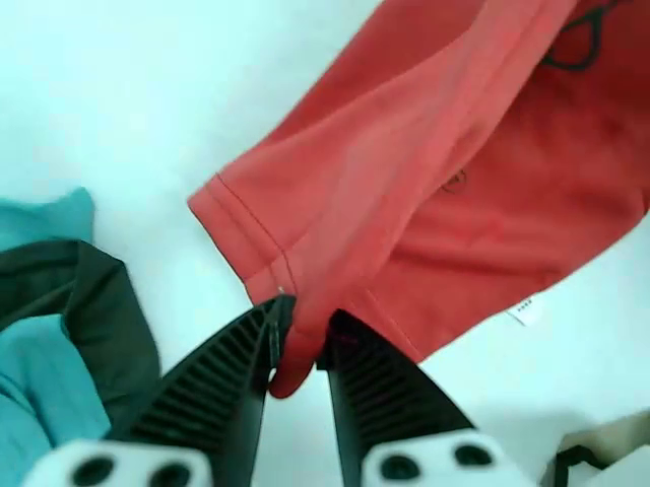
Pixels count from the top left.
**the camera and point <400, 450> more than 10 centimetres apart? Answer yes or no.**
No

**Which is farther out, point <411, 397> or point <102, 401>?**
Point <102, 401>

**If I'm looking through this camera, how far away is point <582, 455>? No need to be exact. Spell it out.**
Twenty-five centimetres

